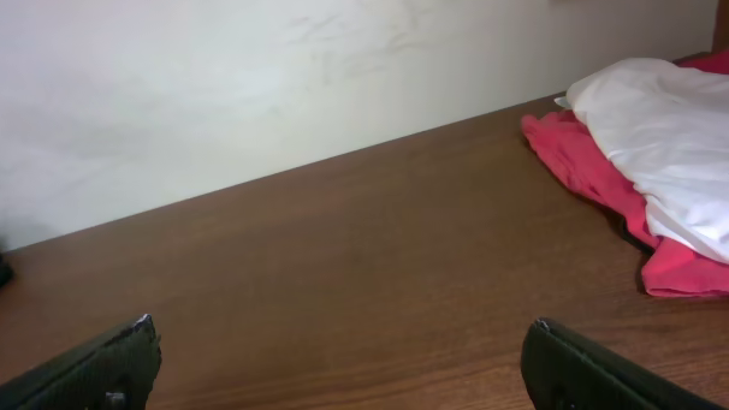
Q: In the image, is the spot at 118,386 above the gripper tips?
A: no
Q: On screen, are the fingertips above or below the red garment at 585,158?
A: below
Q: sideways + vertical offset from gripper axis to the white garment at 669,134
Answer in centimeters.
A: 32.1 centimeters right, then 3.4 centimeters down
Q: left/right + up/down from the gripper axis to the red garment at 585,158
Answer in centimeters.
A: 26.3 centimeters right, then 7.0 centimeters down
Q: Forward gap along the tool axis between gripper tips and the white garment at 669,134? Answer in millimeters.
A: about 300 millimeters
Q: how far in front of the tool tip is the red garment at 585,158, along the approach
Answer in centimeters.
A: about 32.8 centimeters
